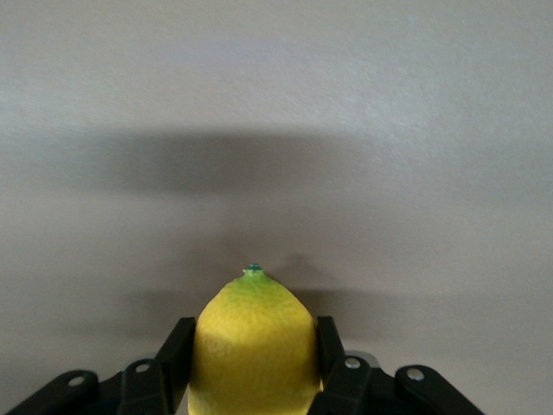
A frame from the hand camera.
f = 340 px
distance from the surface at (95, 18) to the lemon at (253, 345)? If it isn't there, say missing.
Approx. 15.8 cm
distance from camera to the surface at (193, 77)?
Approx. 15.2 cm
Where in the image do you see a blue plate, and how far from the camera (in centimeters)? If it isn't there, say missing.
missing
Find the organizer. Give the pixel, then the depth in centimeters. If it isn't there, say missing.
missing
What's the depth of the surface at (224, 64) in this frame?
Approx. 15.0 cm
